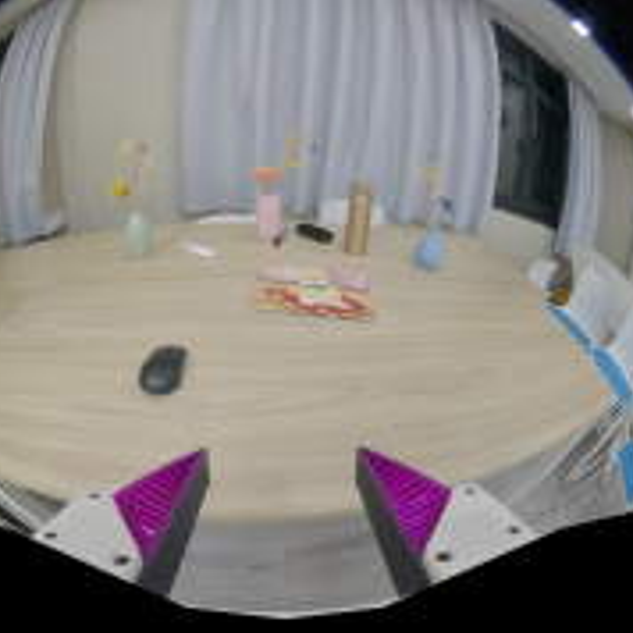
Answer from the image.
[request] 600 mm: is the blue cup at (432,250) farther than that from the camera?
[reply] yes
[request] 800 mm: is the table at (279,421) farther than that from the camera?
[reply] no
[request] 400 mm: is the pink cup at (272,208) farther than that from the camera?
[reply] yes
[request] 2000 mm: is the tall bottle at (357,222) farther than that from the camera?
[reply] no
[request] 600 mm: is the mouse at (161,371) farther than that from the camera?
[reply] no
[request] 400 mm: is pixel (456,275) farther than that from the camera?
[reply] yes
